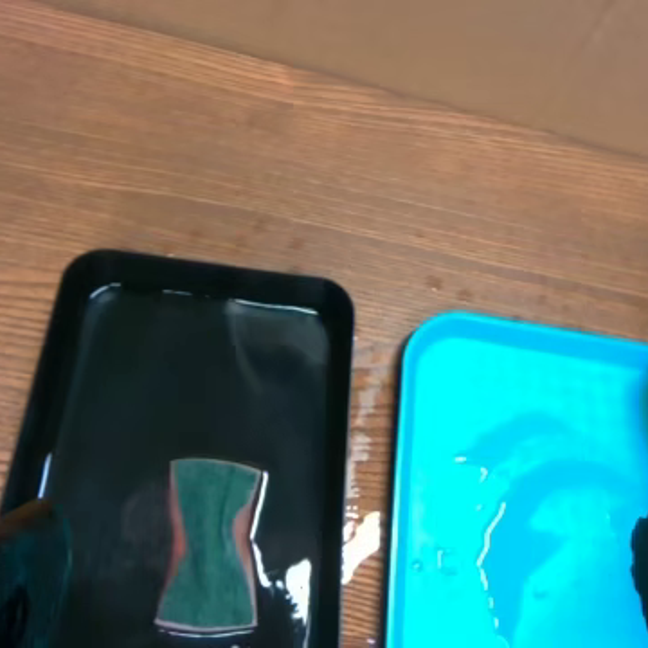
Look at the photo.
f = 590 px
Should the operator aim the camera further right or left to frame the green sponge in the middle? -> left
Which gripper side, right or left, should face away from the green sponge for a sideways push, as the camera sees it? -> right
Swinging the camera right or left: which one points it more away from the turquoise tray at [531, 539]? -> left
